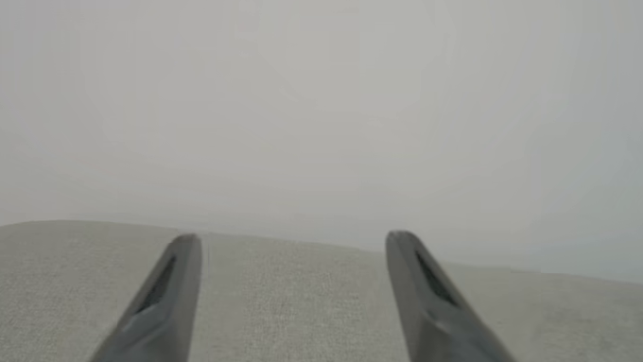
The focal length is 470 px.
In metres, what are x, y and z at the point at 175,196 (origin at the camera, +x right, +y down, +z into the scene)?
(-0.189, 0.019, 0.592)

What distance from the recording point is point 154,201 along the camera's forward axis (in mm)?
590

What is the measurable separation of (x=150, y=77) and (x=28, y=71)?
13.8cm

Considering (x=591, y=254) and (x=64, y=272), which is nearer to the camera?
(x=64, y=272)

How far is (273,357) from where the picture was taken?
30.1cm

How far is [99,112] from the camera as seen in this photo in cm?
53.6

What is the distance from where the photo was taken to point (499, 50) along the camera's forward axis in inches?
21.88

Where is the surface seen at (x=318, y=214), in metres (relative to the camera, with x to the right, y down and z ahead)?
(-0.004, 0.044, 0.628)

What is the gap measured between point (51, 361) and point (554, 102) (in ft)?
1.969

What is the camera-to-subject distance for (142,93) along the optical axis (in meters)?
0.532

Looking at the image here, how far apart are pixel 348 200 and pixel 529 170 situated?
0.808ft

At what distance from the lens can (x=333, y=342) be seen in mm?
318

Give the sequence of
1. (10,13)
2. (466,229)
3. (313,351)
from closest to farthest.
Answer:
(313,351) < (10,13) < (466,229)

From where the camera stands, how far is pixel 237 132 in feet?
1.857

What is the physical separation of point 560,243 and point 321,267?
0.457 metres

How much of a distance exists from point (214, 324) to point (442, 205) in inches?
16.06

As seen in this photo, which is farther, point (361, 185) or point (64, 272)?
point (361, 185)

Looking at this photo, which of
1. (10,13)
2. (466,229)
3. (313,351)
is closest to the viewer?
(313,351)

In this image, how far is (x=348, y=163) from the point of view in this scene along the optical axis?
1.974 feet

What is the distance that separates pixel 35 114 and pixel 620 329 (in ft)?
2.040

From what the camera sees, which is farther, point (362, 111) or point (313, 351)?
point (362, 111)

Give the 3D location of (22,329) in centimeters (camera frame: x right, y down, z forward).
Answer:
(-20.8, 10.3, 30.8)

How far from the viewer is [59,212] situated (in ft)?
1.899
